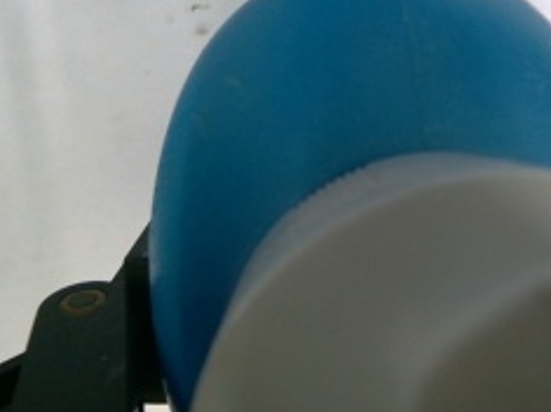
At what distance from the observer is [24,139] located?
0.802 feet

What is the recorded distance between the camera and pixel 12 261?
0.257 m

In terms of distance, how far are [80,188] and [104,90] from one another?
49 mm

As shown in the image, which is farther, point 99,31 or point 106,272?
point 106,272

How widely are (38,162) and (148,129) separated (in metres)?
0.055

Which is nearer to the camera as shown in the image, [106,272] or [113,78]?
[113,78]

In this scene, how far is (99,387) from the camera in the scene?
0.067 metres

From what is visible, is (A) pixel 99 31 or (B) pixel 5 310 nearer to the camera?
(A) pixel 99 31

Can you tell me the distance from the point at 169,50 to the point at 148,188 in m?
0.066

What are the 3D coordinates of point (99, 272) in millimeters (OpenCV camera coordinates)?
(-86, 33, 259)

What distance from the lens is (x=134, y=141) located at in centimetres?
24.4

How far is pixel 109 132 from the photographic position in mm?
243

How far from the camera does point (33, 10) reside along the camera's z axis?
23.2cm

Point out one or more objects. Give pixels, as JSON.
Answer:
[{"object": "white cap", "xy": [512, 321]}]

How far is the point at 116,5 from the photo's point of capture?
23.1 cm

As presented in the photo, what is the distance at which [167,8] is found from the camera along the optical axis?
230mm

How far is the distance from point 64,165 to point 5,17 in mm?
71

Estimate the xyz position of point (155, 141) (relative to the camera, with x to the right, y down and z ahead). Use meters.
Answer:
(-0.056, -0.031, 0.244)
